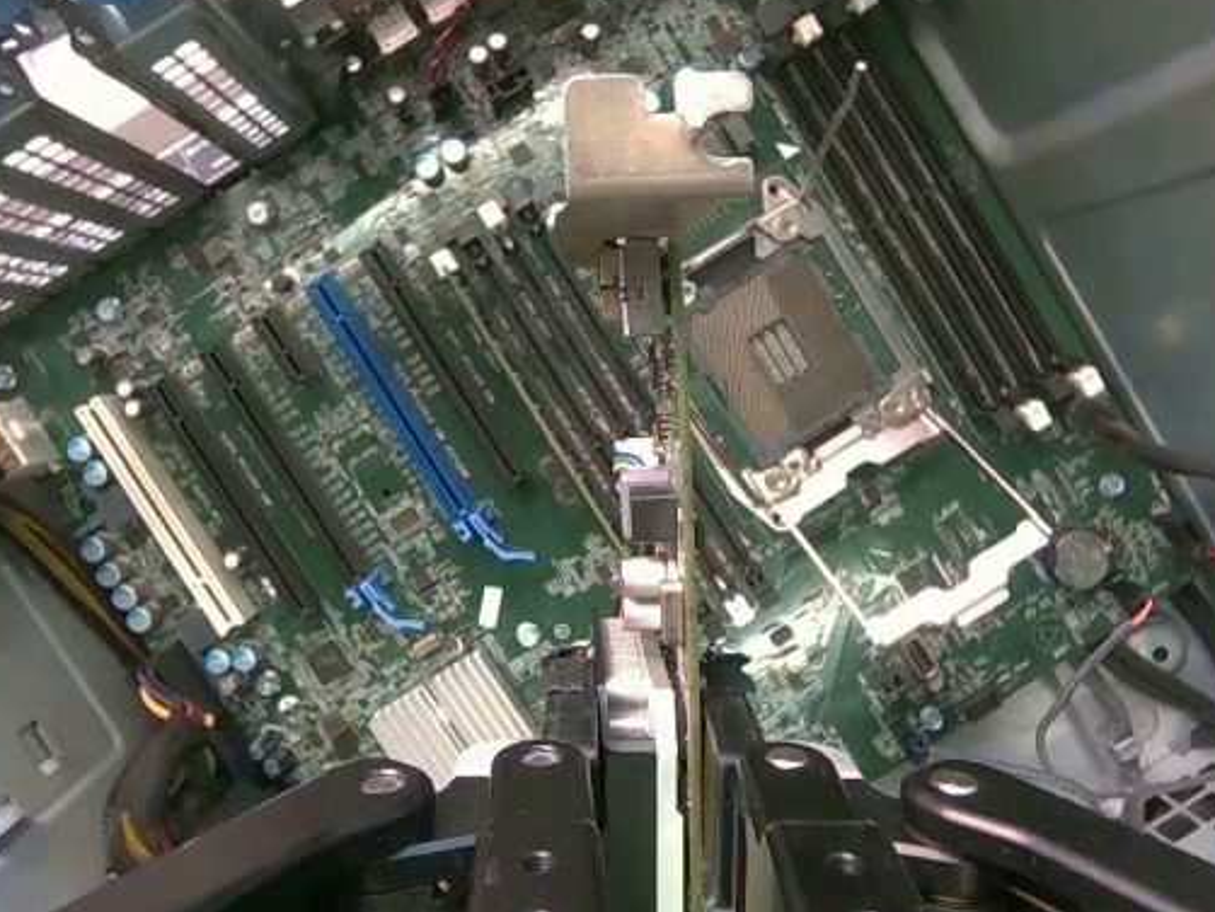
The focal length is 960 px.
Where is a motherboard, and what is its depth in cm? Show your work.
Location: (356, 378)
Opposite edges: (214, 678), (977, 169)
Span in the image = √((977 - 214)² + (678 - 169)²) = 917 px
Actual span ≈ 30.4 cm
Distance from the camera = focal length × actual span / span in the image = 960 × 30.4 / 917 = 31.8 cm
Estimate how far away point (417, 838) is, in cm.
10.0
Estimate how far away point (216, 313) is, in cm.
31.2
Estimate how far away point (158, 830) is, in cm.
25.2
